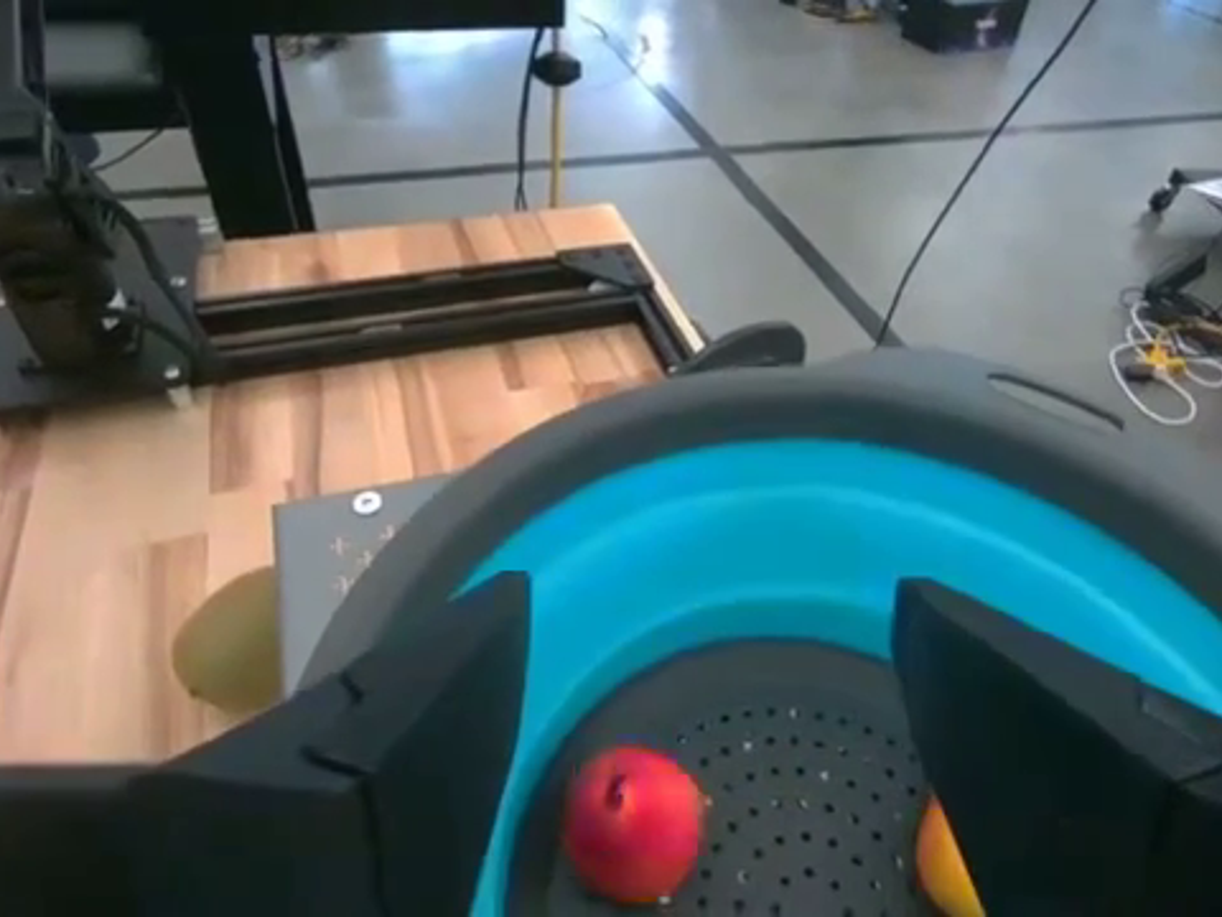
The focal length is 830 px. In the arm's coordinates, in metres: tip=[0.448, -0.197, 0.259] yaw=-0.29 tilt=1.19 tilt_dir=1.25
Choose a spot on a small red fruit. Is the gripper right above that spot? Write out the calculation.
Small red fruit: pixel (635, 821)
Where the gripper would land: (662, 899)
Offset right in the image ≈ -0.007 m
Offset up in the image ≈ 0.012 m
Image right, in the arm's axes = (cos(yaw), sin(yaw)) = (cos(-0.29), sin(-0.29)) = (0.958, -0.286)
Image up, in the arm's axes = (-sin(yaw), cos(yaw)) = (0.286, 0.958)
Move = offset right * image right + offset up * image up = -0.007 * (0.958, -0.286) + 0.012 * (0.286, 0.958) = (-0.003, 0.013) m
New position = tip + move = (0.448, -0.197) + (-0.003, 0.013) = (0.445, -0.184) m
Distance to move = sqrt((-0.003)^2 + 0.013^2) = 0.013 m
Lined up (within 0.02 m)? 0.013 < 0.02, so yes
